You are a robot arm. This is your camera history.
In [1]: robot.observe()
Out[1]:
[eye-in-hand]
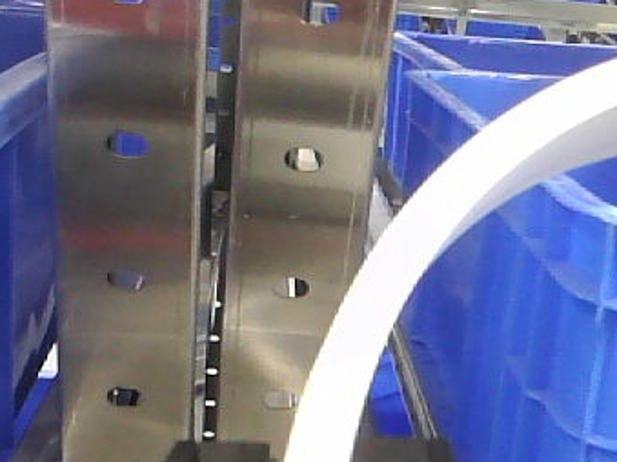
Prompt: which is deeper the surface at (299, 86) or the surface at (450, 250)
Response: Given the surface at (299, 86) and the surface at (450, 250), the farther one from the lens is the surface at (450, 250).

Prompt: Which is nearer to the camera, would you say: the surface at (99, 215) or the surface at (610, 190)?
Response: Measured from the camera, the closer of the surface at (99, 215) and the surface at (610, 190) is the surface at (99, 215).

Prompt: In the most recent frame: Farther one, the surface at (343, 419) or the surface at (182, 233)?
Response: Of the two, the surface at (343, 419) and the surface at (182, 233), the farther is the surface at (182, 233).

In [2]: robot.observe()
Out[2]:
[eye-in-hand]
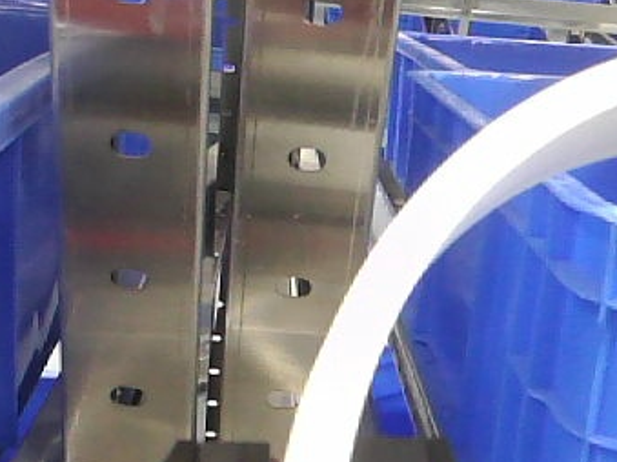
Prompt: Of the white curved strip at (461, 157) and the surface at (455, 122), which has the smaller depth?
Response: Between the white curved strip at (461, 157) and the surface at (455, 122), the lens is nearest to the white curved strip at (461, 157).

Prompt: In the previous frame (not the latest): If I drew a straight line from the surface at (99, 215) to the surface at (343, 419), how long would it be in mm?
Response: A straight line from the surface at (99, 215) to the surface at (343, 419) would be 225mm long.

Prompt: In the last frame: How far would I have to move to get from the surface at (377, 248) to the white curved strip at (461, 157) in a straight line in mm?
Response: A straight line from the surface at (377, 248) to the white curved strip at (461, 157) would be 17mm long.

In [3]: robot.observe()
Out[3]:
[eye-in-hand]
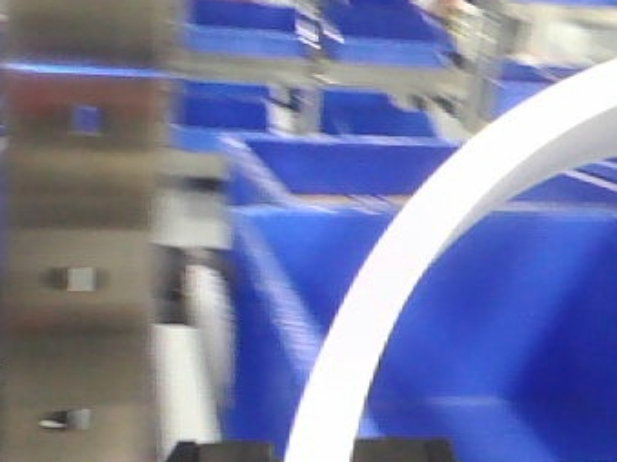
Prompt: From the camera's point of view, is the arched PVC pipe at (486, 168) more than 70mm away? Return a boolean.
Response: True

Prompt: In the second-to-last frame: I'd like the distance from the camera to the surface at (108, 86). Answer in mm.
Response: From the lens, the surface at (108, 86) is about 295mm away.

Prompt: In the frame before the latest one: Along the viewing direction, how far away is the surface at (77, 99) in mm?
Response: The distance between the camera and the surface at (77, 99) comes out to 297mm.

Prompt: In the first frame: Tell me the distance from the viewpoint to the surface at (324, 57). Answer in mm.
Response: The depth of the surface at (324, 57) is 301mm.

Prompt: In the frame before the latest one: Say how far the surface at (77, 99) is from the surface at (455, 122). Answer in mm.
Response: The distance from the surface at (77, 99) to the surface at (455, 122) is 268mm.

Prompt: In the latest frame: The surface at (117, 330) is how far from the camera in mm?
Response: The surface at (117, 330) lies at roughly 288mm from the camera.

